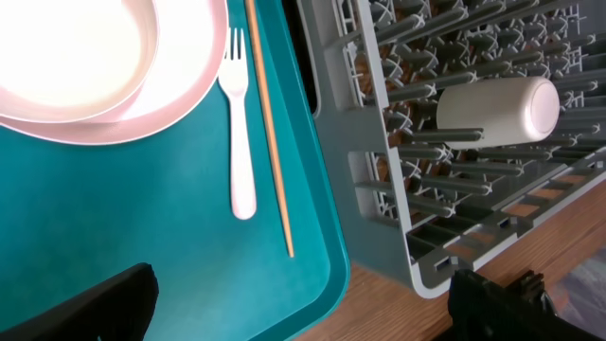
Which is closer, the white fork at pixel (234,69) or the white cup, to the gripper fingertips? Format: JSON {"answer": "white fork"}
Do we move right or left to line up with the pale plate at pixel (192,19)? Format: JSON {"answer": "left"}
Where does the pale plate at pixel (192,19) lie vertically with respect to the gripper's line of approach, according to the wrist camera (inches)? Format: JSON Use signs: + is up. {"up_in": 2.9}
